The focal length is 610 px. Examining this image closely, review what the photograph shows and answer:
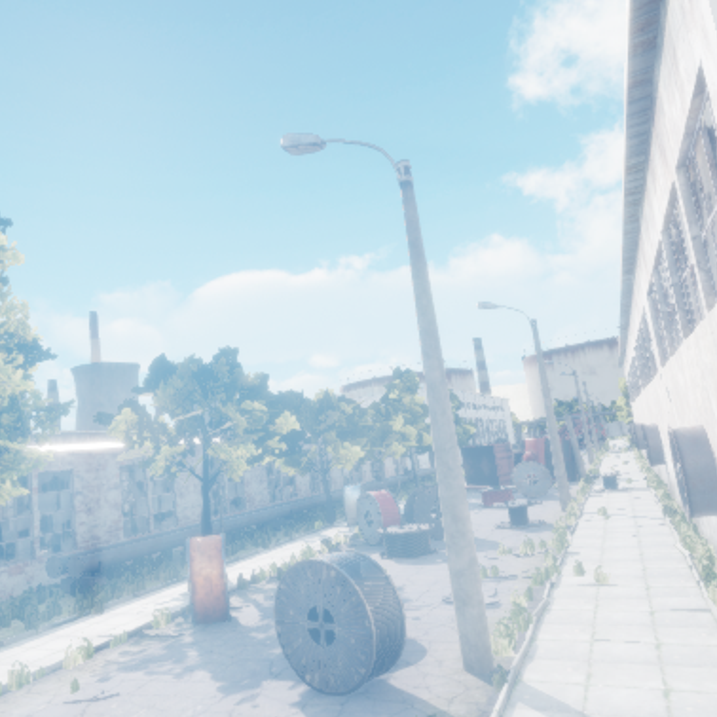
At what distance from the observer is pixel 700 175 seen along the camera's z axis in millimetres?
10446

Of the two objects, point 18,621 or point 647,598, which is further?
point 18,621

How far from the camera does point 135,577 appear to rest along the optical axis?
20.0 m

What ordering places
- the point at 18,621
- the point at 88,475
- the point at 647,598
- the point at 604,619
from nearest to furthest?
1. the point at 604,619
2. the point at 647,598
3. the point at 18,621
4. the point at 88,475

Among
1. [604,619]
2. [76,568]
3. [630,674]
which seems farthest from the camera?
[76,568]

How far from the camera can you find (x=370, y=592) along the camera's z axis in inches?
375

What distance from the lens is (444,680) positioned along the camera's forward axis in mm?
9919

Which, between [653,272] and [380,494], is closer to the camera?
[653,272]

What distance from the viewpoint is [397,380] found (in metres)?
51.0

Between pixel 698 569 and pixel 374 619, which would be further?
pixel 698 569

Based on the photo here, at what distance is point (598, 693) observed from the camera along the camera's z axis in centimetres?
906

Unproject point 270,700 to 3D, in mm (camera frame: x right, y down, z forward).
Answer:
(-1456, 5448, 9533)

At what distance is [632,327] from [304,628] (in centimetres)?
3160

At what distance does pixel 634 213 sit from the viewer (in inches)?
769

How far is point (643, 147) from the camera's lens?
48.8ft

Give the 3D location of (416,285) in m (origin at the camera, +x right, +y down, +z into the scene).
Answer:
(0.97, -1.32, 11.17)

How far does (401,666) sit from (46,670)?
23.5ft

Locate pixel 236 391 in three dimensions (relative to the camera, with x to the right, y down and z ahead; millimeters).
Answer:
(-4835, 1281, 22976)

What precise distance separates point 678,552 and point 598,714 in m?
11.1

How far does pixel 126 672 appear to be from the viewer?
11.4 meters

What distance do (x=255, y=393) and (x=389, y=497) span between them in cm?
677

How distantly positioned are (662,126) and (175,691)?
44.0 ft

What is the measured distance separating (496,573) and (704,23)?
1353 centimetres
